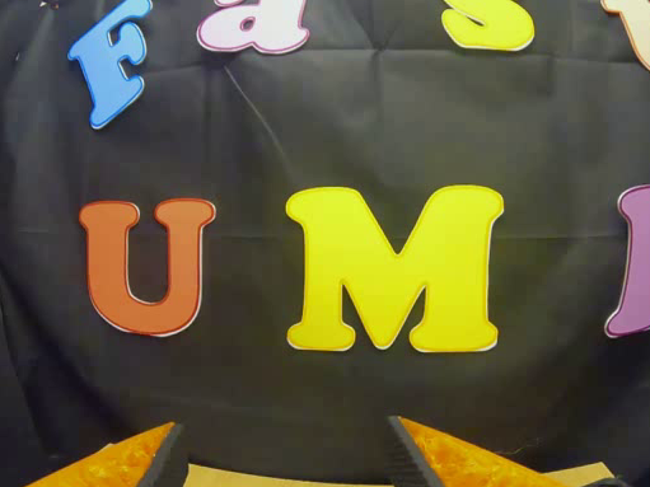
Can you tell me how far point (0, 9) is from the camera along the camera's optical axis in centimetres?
58.8

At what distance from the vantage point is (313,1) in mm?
671

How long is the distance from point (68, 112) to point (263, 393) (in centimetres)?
79.8

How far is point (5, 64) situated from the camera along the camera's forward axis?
665mm

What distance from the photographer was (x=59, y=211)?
73.4 centimetres

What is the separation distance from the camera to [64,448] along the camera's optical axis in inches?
30.14

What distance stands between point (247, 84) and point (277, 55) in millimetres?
88

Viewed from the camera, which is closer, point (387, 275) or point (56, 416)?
point (387, 275)

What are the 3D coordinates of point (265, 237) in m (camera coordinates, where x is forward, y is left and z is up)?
(0.685, 0.102, 0.012)

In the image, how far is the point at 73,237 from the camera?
2.422ft

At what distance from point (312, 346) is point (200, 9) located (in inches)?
31.43

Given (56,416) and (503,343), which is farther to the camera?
(56,416)

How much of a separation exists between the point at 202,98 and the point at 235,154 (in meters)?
0.148

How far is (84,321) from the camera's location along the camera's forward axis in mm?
739

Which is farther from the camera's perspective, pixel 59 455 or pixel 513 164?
pixel 59 455

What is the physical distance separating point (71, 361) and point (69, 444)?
0.297 meters

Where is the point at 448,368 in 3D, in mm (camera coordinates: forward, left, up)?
(649, -217, -242)

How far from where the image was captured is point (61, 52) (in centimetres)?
72.6

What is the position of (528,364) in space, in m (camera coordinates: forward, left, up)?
(0.626, -0.366, -0.239)

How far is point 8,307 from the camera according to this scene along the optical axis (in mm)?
727

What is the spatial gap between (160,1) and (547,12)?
82.5 centimetres
